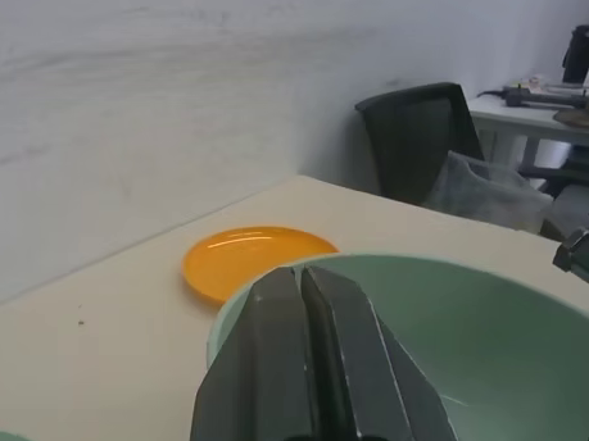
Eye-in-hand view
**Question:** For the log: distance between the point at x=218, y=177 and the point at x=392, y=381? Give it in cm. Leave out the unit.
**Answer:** 70.2

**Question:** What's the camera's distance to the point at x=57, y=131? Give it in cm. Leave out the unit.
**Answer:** 54.8

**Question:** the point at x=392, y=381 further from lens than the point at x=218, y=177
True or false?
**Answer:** False.

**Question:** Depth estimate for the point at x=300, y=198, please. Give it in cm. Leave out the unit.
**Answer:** 86.3

